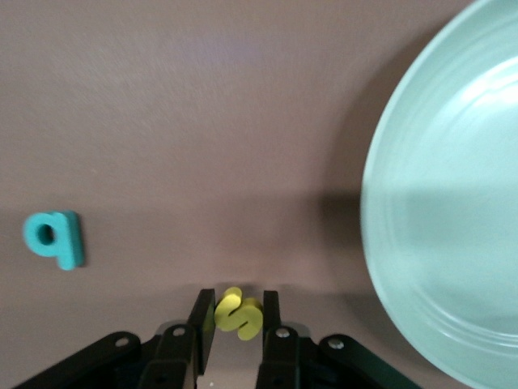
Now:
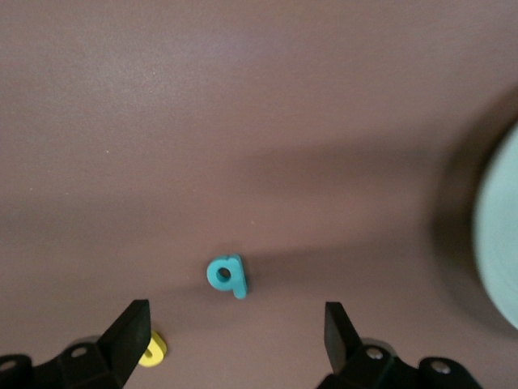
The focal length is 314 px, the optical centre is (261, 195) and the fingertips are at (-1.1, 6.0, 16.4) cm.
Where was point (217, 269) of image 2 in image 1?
[38, 225]
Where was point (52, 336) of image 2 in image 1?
out of view
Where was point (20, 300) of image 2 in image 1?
out of view
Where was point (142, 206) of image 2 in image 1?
out of view
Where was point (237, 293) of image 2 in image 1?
[62, 263]
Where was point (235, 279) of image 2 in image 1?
[61, 243]
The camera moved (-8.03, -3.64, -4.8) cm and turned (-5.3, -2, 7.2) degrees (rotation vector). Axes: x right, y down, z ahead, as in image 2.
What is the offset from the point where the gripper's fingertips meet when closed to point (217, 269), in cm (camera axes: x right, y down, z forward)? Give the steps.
Match in image 1: (38, 225)
Lens distortion: small
Corrected for the turn = (38, 225) rotated by (5.3, 2, -7.2) degrees = (59, 222)
Shift in x = 59 - 217 = -158 px
Pixels from centre = 59 - 261 = -202 px
Depth = (focal length * move right - pixels from centre * move ahead) / shift = (314 * (-8.03) - (-202) * (-4.8)) / (-158) = (-2521.42 - 969.6) / (-158) = -3491.02 / (-158) = 22.1 cm
Right of the camera = (x - centre x) * depth / focal length = (217 - 261) * 22.1 / 314 = -3.1 cm
Down from the camera = (y - centre y) * depth / focal length = (269 - 195) * 22.1 / 314 = 5.2 cm
From the fingertips = (right, down, depth) - fingertips = (-3.1, 5.2, 22.1) - (-1.1, 6.0, 16.4) = (-2.0, -0.8, 5.7) cm
Is that point where the fingertips would close? no
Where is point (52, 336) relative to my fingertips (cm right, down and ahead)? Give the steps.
Match in image 1: out of view, so can't triangulate
Depth ~ 24.9 cm
Right of the camera ~ -16.8 cm
Down from the camera ~ 11.3 cm
From the fingertips = (right, down, depth) - fingertips = (-16.8, 11.3, 24.9) - (-1.1, 6.0, 16.4) = (-15.7, 5.3, 8.5) cm
Is that point where the fingertips would close? no
